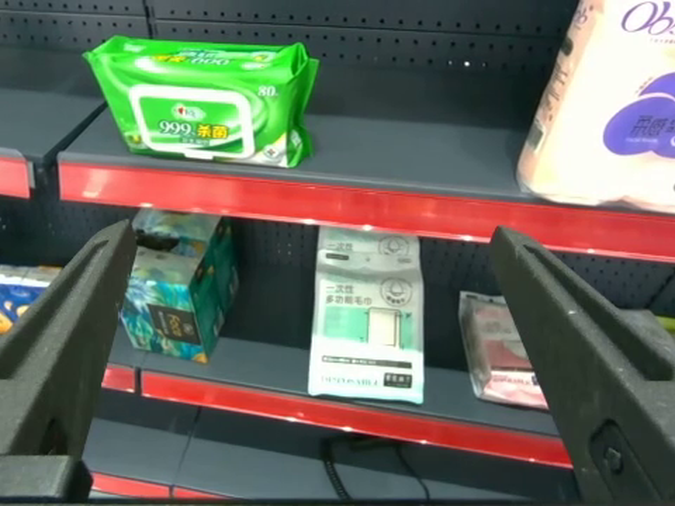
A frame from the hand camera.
[INFO] breadth of the green packet (millimeters): 103
[INFO] approx. length of the green packet (millimeters): 178
[INFO] the green packet distance from lens (millimeters): 394
